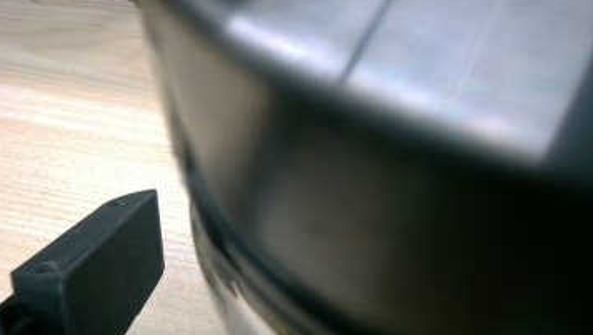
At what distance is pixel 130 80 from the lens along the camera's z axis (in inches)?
11.23

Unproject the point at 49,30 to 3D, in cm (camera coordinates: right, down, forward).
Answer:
(-22.4, -12.3, 32.7)

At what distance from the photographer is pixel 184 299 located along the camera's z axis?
0.554ft

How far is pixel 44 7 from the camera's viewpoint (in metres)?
0.35

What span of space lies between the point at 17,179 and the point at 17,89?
94mm

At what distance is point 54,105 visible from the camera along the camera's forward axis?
264 millimetres

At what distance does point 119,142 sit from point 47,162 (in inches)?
1.74

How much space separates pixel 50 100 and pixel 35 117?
19 mm

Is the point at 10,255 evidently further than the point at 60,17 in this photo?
No

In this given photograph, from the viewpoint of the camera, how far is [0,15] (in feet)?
1.10

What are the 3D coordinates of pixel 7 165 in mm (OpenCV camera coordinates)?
(-182, -1, 225)

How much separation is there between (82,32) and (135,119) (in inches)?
5.40

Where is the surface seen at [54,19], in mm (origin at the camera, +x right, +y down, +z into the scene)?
(-227, -139, 340)

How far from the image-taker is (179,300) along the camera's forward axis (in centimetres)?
16.8

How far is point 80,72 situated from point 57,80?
18 mm

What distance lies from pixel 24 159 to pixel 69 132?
3.2 cm

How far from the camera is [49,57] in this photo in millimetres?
300

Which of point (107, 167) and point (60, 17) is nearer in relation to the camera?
point (107, 167)

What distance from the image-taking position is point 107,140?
0.797 feet

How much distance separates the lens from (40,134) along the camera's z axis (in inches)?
9.64
